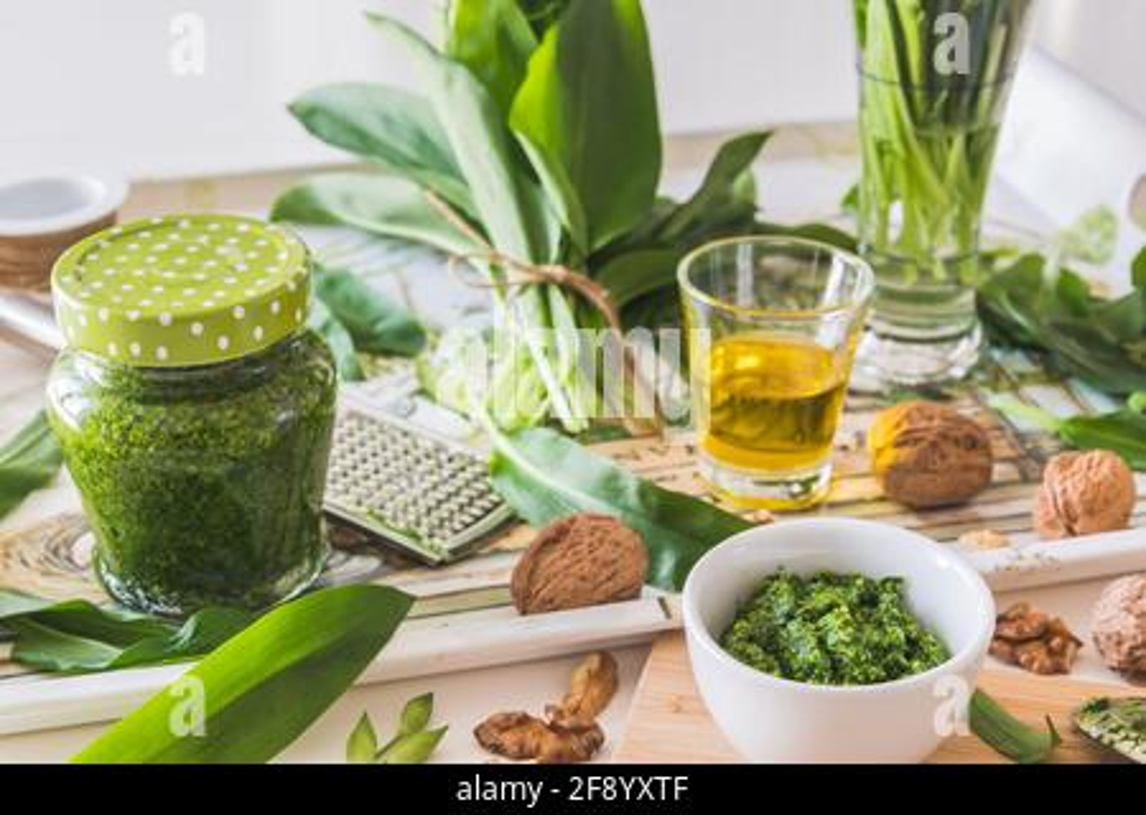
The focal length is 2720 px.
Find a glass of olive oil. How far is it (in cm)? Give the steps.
Pixel: (770, 362)
Endpoints: (765, 505), (778, 238)
Apparent span = sqrt((778 - 765)^2 + (505 - 238)^2) = 267 px
Real span: about 8.7 cm
Depth = focal length * real span / apparent span = 2720 * 8.7 / 267 = 88.6 cm
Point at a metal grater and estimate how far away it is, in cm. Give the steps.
Pixel: (411, 487)
Endpoints: (334, 444), (492, 531)
Apparent span = sqrt((492 - 334)^2 + (531 - 444)^2) = 180 px
Real span: about 5.8 cm
Depth = focal length * real span / apparent span = 2720 * 5.8 / 180 = 87.6 cm
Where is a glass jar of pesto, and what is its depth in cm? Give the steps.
Pixel: (192, 408)
Endpoints: (171, 220), (217, 602)
Apparent span = sqrt((217 - 171)^2 + (602 - 220)^2) = 385 px
Real span: about 11.3 cm
Depth = focal length * real span / apparent span = 2720 * 11.3 / 385 = 79.8 cm
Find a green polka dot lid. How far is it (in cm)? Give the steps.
Pixel: (182, 289)
Endpoints: (54, 299), (309, 281)
Apparent span = sqrt((309 - 54)^2 + (299 - 281)^2) = 256 px
Real span: about 7.4 cm
Depth = focal length * real span / apparent span = 2720 * 7.4 / 256 = 78.6 cm
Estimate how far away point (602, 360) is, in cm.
94.1
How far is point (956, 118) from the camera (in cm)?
92.7
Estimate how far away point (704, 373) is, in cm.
89.1
